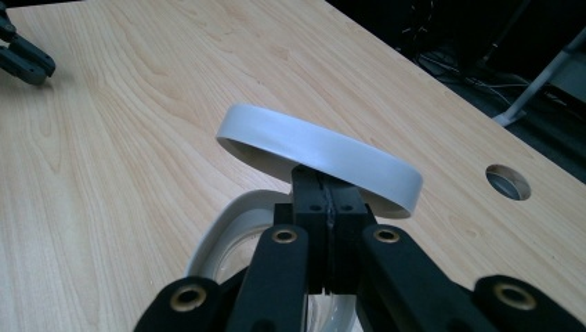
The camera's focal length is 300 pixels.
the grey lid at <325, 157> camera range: 9.3 cm
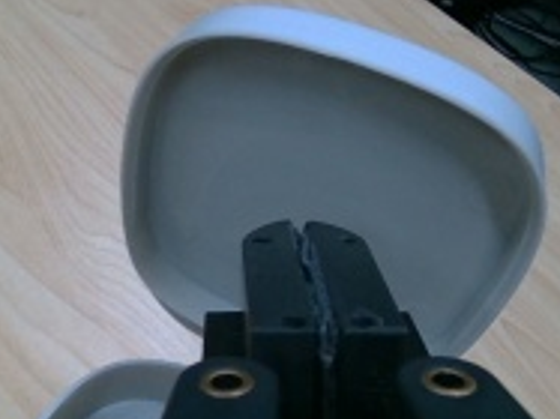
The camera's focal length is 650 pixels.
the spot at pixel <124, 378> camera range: 14.5 cm
